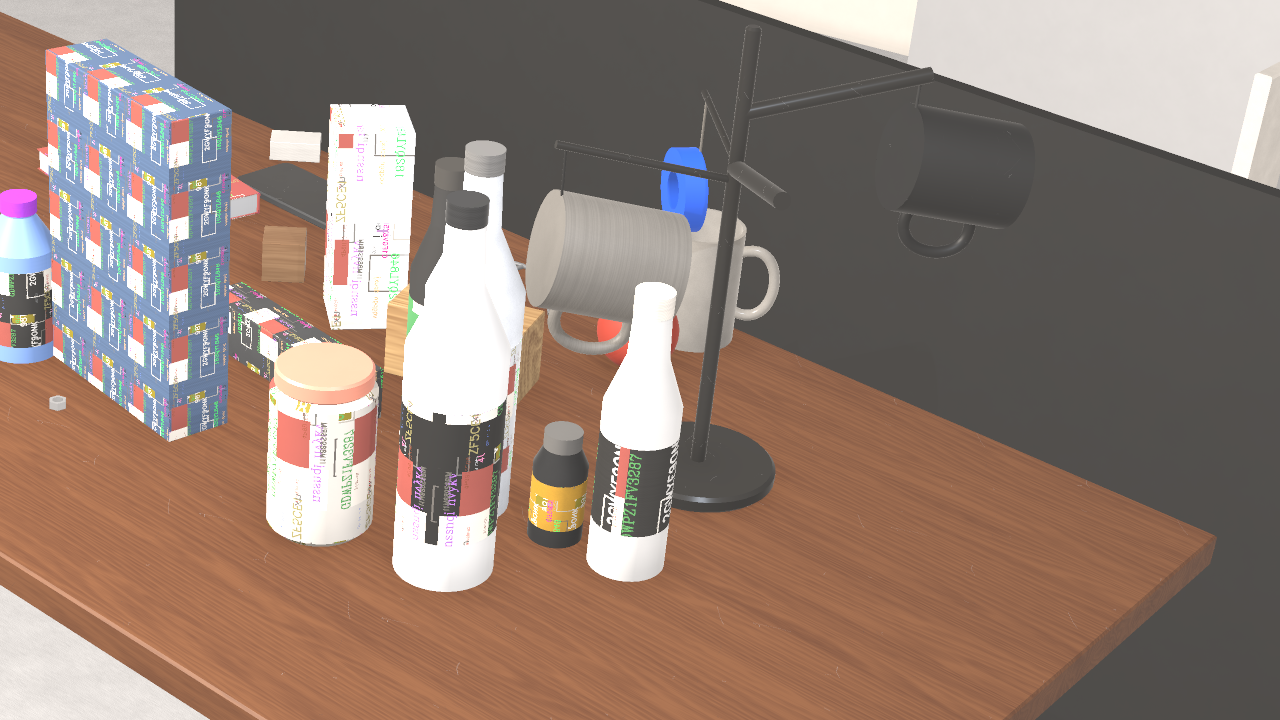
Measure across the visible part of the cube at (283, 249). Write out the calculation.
True span ~ 5.1 cm
Edge pixels: (282, 281), (285, 227)
Span in the image = sqrt((285 - 282)**2 + (281 - 227)**2) = 54 px
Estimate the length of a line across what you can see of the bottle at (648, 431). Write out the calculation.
True span ~ 5.8 cm
Edge pixels: (600, 427), (679, 435)
Span in the image = sqrt((679 - 600)**2 + (435 - 427)**2) = 79 px
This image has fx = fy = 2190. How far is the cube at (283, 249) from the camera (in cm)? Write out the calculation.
Distance from the camera = focal length * true span / span in the image = 2190 * 5.1 / 54 = 206.8 cm
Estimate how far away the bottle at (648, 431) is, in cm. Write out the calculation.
Distance from the camera = focal length * true span / span in the image = 2190 * 5.8 / 79 = 160.8 cm
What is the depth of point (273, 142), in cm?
229.0
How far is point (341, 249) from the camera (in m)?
1.936
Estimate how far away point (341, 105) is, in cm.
193.9
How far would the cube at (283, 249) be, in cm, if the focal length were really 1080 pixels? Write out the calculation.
Distance from the camera = focal length * true span / span in the image = 1080 * 5.1 / 54 = 102.0 cm
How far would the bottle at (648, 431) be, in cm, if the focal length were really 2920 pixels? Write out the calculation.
Distance from the camera = focal length * true span / span in the image = 2920 * 5.8 / 79 = 214.4 cm
